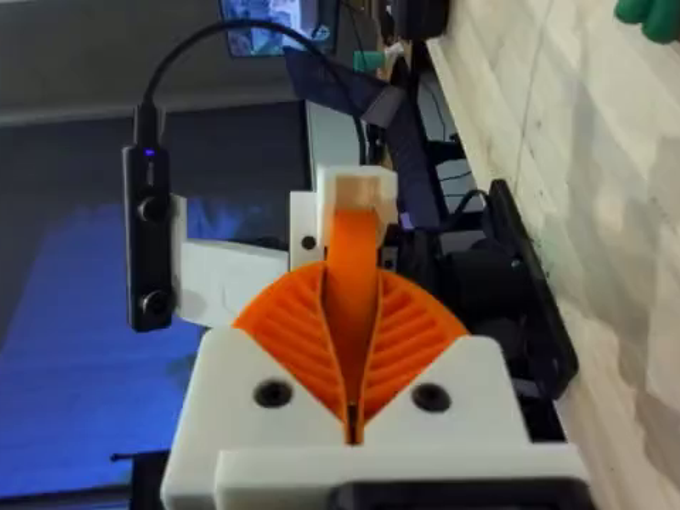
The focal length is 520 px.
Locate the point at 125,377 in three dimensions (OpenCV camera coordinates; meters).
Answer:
(-1.144, 0.654, 2.761)

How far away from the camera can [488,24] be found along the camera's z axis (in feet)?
1.671

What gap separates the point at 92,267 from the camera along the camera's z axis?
2.985 m

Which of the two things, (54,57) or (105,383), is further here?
(54,57)

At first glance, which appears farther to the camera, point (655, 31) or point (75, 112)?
point (75, 112)

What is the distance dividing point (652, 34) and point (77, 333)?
10.168ft

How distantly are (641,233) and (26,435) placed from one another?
3130mm

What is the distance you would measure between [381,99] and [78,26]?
286.6cm

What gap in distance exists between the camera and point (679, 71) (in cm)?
25.1

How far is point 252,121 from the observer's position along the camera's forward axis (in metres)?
3.535

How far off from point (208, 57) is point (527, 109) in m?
3.353

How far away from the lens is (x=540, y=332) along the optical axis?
1.376ft

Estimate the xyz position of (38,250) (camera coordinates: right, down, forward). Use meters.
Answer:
(-1.770, -0.029, 3.030)

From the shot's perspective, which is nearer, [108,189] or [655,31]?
[655,31]

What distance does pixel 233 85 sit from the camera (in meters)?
3.489

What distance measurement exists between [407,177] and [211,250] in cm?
75.4

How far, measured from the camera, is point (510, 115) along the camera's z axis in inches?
18.67

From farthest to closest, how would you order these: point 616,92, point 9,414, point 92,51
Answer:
point 92,51 → point 9,414 → point 616,92

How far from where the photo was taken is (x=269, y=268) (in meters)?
0.315

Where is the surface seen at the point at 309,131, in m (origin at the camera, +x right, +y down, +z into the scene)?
(-0.206, -0.836, 3.478)

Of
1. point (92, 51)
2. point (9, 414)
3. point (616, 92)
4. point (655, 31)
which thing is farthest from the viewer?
point (92, 51)

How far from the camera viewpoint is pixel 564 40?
0.359 metres

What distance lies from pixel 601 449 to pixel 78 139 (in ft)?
11.799
